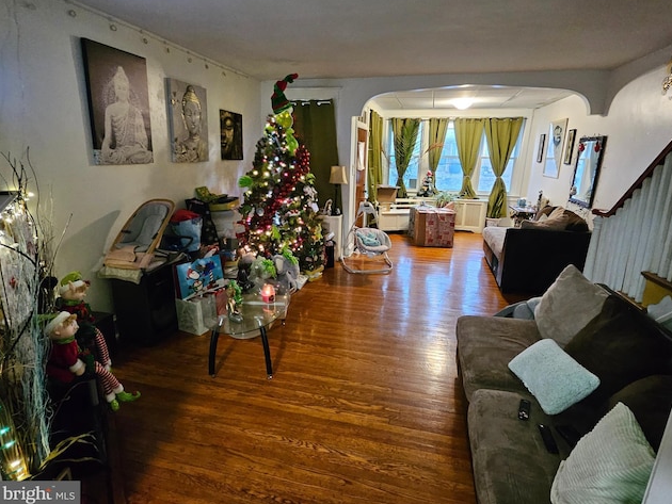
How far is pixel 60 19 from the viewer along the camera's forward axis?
7.91 ft

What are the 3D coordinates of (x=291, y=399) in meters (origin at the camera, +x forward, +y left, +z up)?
(2.36, 0.29, -0.95)

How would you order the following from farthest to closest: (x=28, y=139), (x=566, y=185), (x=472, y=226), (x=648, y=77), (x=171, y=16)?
(x=472, y=226) > (x=566, y=185) > (x=648, y=77) > (x=171, y=16) > (x=28, y=139)

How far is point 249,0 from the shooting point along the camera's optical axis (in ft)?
7.66

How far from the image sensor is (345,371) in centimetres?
267

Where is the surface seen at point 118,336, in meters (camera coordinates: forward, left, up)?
(3.00, 1.78, -0.69)

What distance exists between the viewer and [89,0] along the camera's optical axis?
2.46 metres

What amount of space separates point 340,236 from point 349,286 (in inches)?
42.9

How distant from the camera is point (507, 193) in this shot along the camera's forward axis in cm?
767

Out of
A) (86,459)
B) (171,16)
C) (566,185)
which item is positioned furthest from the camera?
(566,185)

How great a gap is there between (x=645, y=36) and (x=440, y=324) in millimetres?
2894

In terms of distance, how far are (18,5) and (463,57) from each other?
137 inches

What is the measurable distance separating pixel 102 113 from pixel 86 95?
15cm

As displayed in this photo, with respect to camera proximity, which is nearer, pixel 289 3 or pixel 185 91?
pixel 289 3

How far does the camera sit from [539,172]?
6.70 meters

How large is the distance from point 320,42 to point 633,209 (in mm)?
2761

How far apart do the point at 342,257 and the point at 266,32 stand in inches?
122

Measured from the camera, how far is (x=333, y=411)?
2247 millimetres

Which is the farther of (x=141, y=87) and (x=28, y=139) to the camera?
(x=141, y=87)

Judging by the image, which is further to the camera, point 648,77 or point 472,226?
point 472,226

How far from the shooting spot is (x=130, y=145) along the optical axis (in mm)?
2994

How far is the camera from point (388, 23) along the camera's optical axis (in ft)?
8.89

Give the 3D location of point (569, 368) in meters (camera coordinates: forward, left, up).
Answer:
(1.67, -1.08, -0.54)
